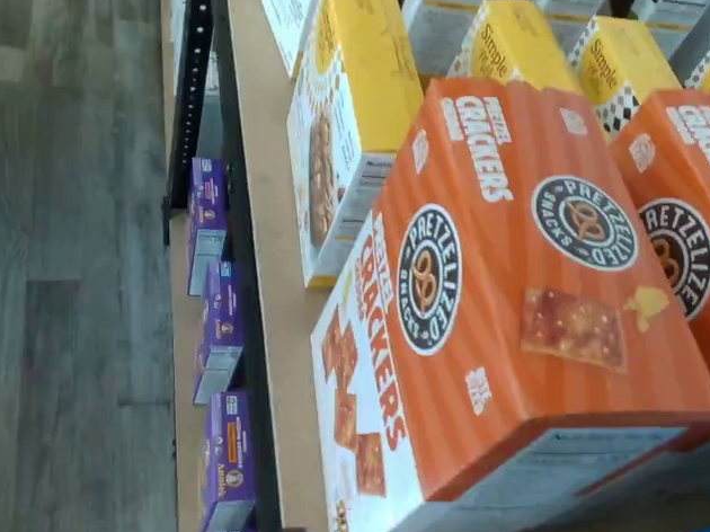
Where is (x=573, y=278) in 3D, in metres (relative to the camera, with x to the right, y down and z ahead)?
(0.070, 0.004, 0.217)

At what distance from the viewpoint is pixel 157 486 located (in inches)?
41.30

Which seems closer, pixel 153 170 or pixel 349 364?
pixel 349 364

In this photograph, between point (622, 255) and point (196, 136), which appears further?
point (196, 136)

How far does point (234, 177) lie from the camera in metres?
0.536

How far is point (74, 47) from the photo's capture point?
5.024 feet

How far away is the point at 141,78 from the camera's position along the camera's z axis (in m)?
1.530

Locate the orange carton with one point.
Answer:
(500, 302)

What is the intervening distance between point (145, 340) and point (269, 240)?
79.2cm

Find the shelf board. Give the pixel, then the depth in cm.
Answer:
(264, 222), 47.1 cm

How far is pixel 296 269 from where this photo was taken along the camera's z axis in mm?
455

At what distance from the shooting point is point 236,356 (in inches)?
37.19

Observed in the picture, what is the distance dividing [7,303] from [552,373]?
1147mm

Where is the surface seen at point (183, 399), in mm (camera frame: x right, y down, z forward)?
(-271, 211, 1075)

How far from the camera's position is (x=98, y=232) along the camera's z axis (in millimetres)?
1277

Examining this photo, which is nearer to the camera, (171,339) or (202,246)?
(202,246)

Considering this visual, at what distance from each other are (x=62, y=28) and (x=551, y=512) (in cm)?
159.9

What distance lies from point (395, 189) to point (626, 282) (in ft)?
0.347

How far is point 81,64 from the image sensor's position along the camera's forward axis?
1.507 metres
